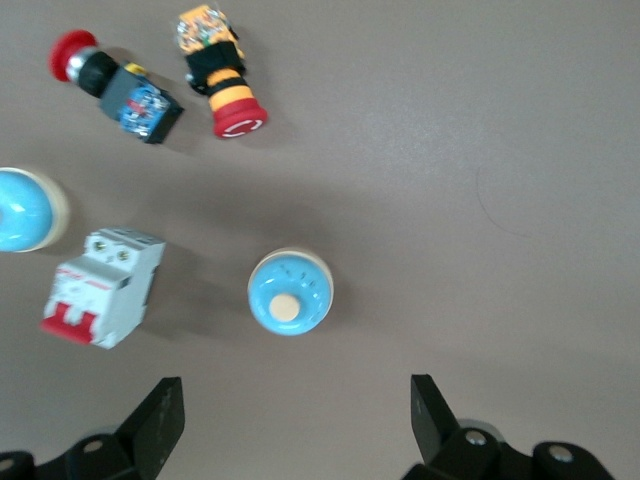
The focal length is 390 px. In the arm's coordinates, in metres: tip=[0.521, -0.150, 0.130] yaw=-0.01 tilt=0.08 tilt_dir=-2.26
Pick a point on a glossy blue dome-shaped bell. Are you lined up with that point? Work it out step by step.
Glossy blue dome-shaped bell: pixel (34, 210)
Spot straight below the gripper: (312, 301)
Error right in the image ≈ -0.197 m
Error up in the image ≈ 0.063 m
Image right, in the arm's axes = (cos(yaw), sin(yaw)) = (cos(-0.01), sin(-0.01)) = (1.000, -0.010)
Image up, in the arm's axes = (-sin(yaw), cos(yaw)) = (0.010, 1.000)
Move = error right · image right + error up · image up = -0.197 · (1.000, -0.010) + 0.063 · (0.010, 1.000) = (-0.196, 0.065) m
New position = tip + move = (0.521, -0.150) + (-0.196, 0.065) = (0.325, -0.085) m
Distance to move = √((-0.196)² + 0.065²) = 0.206 m
Lined up (within 0.02 m)? 0.206 ≥ 0.02, so no
